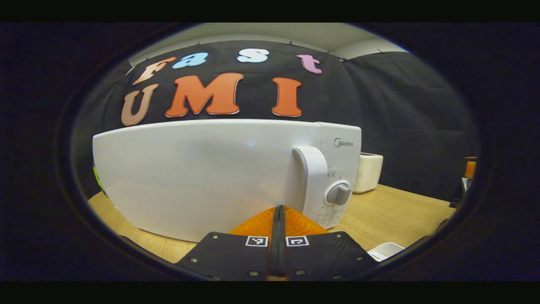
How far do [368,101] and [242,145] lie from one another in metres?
0.872

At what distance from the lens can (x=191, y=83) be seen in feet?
1.566

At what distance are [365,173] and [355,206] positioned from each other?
123 mm

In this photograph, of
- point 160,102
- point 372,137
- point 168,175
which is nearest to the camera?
point 168,175

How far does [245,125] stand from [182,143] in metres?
0.065

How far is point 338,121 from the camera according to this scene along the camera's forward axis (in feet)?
1.884

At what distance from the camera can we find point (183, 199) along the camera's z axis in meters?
0.120

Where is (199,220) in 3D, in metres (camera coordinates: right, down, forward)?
(-0.087, 0.091, 0.130)

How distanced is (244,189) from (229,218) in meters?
0.050

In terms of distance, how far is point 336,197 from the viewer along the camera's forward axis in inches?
6.07

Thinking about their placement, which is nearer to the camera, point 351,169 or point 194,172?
point 194,172

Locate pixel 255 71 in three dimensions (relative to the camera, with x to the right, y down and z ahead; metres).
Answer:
(-0.069, -0.440, 0.514)

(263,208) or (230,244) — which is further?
(263,208)

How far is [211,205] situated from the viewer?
0.129 metres

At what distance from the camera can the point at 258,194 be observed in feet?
0.447

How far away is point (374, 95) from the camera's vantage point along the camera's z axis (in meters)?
0.613

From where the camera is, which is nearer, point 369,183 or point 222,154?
point 222,154

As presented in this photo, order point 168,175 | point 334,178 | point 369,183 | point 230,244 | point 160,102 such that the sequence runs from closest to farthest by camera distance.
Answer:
point 230,244 < point 168,175 < point 334,178 < point 369,183 < point 160,102

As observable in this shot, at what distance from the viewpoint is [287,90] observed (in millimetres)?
536

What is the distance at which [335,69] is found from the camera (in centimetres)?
57.1

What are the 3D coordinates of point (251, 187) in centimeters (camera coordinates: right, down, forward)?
(-1.9, 3.8, 13.3)

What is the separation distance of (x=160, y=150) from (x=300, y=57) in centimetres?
78.8

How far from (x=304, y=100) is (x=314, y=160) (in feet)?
1.718
